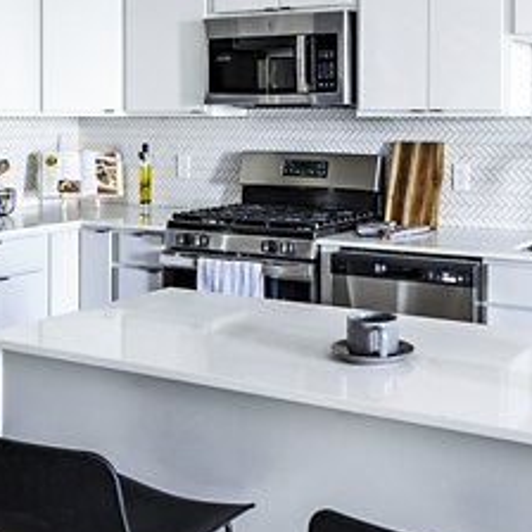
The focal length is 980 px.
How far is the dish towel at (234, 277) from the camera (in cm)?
425.6
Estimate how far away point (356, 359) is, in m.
2.174
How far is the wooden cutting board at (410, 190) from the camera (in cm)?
457.4
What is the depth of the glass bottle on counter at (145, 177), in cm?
537.9
